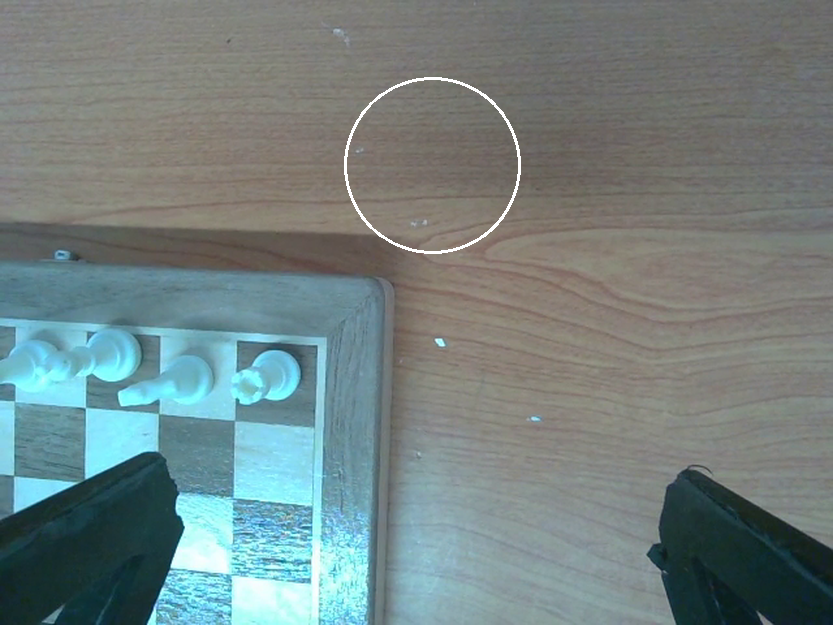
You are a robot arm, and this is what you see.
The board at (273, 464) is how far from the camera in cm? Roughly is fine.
19
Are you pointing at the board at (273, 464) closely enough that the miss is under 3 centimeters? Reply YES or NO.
NO
